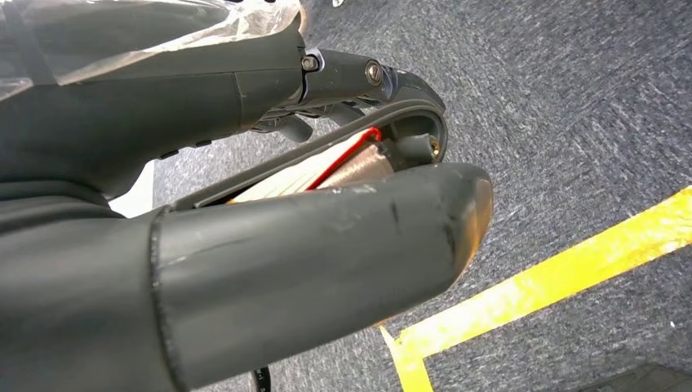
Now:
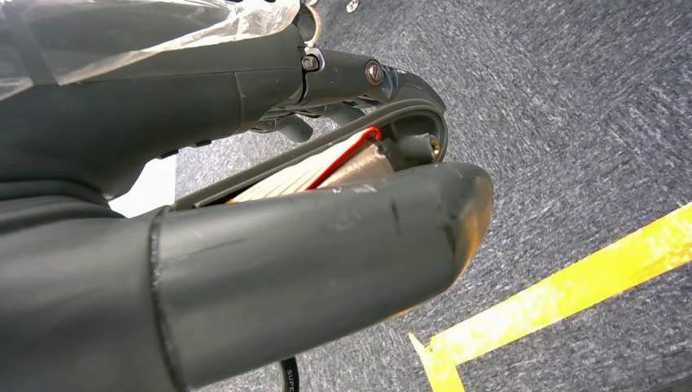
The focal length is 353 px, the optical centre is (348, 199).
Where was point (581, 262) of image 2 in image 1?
[541, 264]
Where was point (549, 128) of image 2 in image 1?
[519, 136]
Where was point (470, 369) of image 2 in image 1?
[436, 362]
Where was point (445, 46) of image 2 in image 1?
[427, 48]
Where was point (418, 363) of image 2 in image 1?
[387, 355]
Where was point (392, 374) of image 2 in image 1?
[362, 365]
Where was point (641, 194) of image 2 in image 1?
[598, 204]
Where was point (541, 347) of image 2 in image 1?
[501, 342]
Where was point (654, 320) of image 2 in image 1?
[601, 320]
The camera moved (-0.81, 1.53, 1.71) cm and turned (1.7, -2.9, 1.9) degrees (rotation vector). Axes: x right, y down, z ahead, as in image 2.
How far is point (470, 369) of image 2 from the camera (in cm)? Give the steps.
Match in image 1: (436, 362)
Lens distortion: small
Corrected for the turn = (436, 362) rotated by (-1.7, 2.9, -1.9) degrees = (462, 374)
Disparity in x = 462 - 470 = -8 px, too small to triangulate
Estimated depth ≈ 55.0 cm
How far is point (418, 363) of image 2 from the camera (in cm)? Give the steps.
Match in image 1: (387, 355)
Lens distortion: small
Corrected for the turn = (387, 355) rotated by (-1.7, 2.9, -1.9) degrees = (411, 367)
Disparity in x = 411 - 418 = -7 px, too small to triangulate
Estimated depth ≈ 61.3 cm
